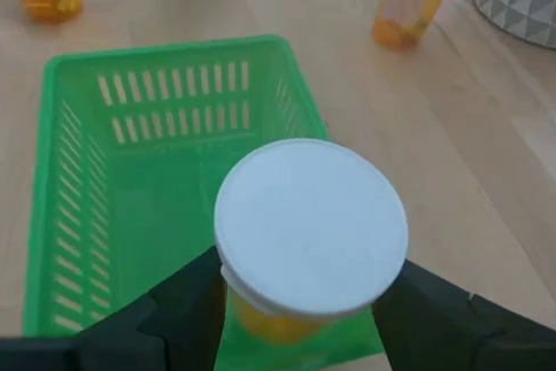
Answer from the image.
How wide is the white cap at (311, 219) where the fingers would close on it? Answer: ~4.5 centimeters
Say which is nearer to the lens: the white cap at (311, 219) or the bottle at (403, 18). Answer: The white cap
